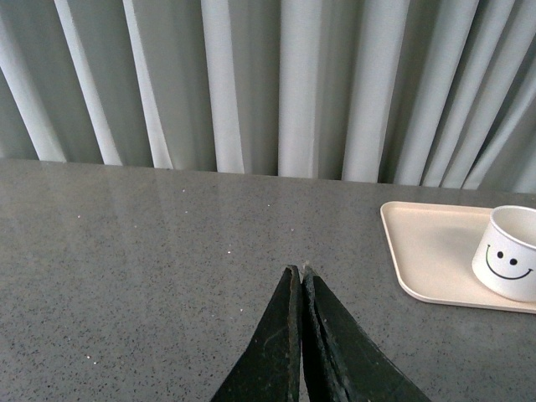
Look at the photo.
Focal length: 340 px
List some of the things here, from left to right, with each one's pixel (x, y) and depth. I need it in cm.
- gray curtain: [414, 92], 59.1 cm
- beige tray: [433, 247], 49.5 cm
- white smiley face cup: [504, 260], 38.9 cm

